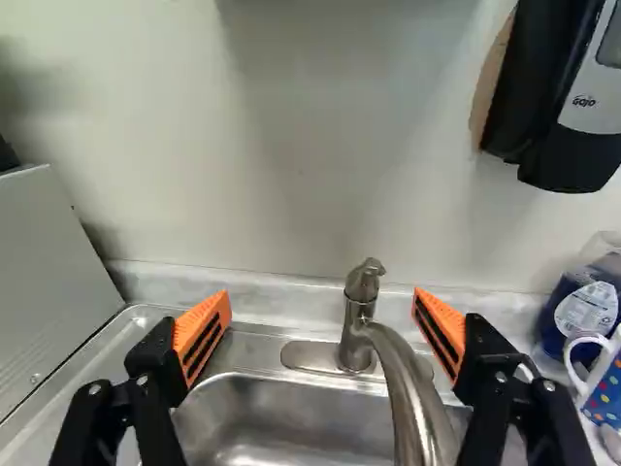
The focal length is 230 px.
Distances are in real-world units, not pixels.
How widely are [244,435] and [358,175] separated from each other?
515mm

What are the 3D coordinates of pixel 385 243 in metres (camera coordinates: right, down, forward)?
(0.111, -0.004, 0.395)

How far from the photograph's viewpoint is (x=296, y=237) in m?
0.412

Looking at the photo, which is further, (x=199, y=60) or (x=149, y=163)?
(x=149, y=163)

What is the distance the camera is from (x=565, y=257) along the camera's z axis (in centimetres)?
35.9

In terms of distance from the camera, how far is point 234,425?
42.0 cm

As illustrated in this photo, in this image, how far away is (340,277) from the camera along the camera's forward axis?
17.47 inches

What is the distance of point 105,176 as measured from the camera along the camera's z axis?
1.316ft

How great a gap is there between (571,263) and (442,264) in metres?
0.194

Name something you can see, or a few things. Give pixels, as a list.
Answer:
- faucet (358,325)

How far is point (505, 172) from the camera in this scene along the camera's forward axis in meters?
0.315

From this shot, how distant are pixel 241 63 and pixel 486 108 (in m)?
0.318

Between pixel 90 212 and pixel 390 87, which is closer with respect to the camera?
pixel 390 87

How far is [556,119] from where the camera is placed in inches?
8.19

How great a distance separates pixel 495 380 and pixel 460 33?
13.62 inches

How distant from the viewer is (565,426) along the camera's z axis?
0.269 feet

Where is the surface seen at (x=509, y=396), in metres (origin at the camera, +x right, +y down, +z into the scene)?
(0.081, 0.065, 0.097)
